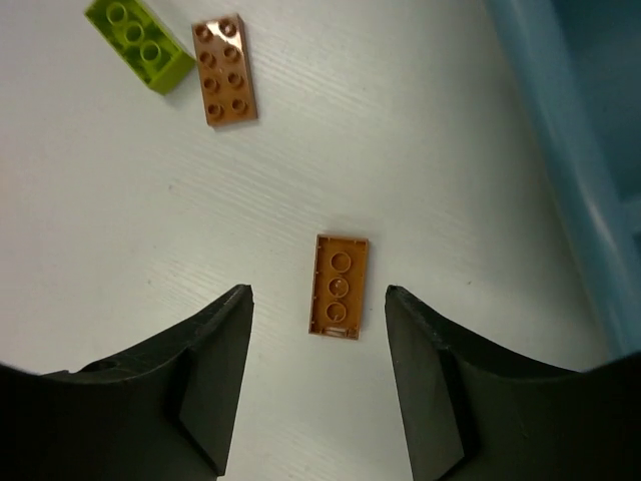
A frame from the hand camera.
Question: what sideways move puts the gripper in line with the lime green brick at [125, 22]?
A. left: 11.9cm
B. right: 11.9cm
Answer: A

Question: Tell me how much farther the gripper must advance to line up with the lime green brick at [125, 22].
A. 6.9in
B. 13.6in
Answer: A

